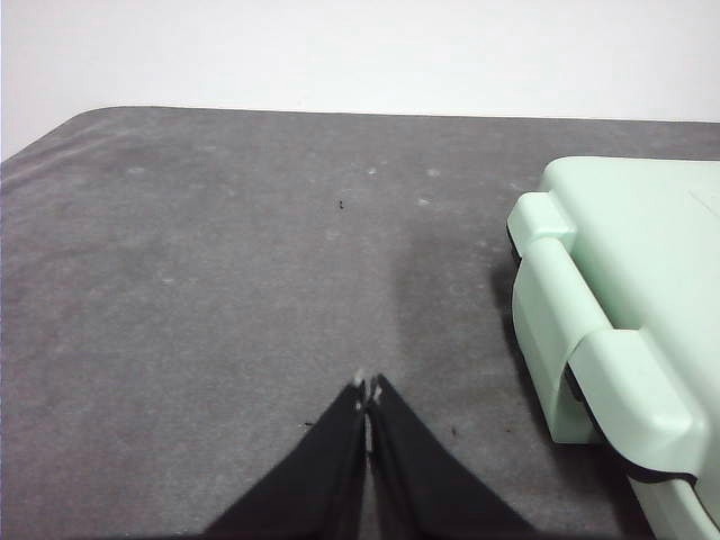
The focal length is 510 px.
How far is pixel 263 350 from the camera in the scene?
0.301 m

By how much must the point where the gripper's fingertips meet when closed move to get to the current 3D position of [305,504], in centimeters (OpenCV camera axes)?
(-1.0, 0.3, -5.2)

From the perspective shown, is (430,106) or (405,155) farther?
(430,106)

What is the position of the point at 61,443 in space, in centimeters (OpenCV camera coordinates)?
(-14.6, 8.3, 24.5)

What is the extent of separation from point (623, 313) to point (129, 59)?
0.656m

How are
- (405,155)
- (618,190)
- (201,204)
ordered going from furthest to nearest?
(405,155) > (201,204) > (618,190)

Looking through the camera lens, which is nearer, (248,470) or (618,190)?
(248,470)

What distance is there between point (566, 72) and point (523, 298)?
0.509 metres

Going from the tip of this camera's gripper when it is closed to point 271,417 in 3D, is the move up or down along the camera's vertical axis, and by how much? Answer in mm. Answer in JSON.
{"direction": "down", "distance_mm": 45}

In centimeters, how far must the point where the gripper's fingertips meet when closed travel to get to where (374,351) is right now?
18.0

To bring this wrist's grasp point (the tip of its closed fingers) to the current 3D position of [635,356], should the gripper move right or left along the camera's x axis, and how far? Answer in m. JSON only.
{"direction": "right", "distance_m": 0.098}

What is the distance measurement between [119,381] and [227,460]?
8.4cm

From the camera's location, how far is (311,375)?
11.23 inches

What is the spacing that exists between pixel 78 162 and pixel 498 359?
46.7cm

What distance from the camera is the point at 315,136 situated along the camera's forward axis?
61.0 cm

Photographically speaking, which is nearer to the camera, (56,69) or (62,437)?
(62,437)

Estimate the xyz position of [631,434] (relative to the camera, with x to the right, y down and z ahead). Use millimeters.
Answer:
(89, 56, 174)

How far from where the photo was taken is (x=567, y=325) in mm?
220

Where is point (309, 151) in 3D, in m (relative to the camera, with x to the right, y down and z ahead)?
(-0.065, -0.133, 0.570)

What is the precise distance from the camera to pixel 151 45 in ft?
2.088

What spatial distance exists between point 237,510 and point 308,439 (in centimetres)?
2.1

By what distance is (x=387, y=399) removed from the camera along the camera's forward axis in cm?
10.5

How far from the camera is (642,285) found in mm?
214

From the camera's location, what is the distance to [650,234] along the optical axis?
247 millimetres

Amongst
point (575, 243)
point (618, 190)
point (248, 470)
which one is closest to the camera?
point (248, 470)

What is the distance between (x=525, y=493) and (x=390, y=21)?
0.572 meters

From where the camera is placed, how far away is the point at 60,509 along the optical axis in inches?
8.54
